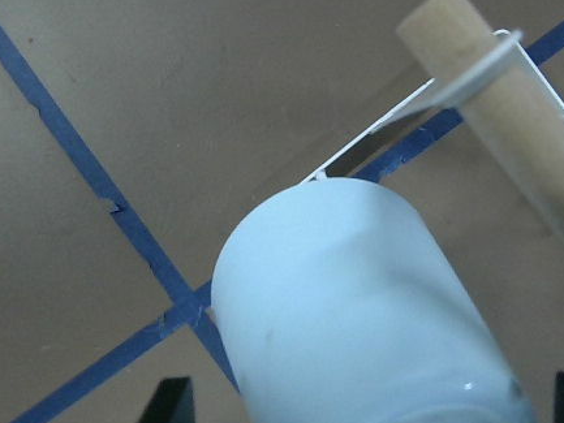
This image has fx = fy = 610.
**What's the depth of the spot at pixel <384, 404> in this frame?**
0.120 meters

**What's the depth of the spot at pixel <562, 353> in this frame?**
0.276 meters

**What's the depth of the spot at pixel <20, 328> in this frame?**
0.295 meters

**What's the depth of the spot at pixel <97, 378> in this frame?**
0.294 meters

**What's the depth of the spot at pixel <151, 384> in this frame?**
0.292 meters

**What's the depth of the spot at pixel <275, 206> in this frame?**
0.180 meters

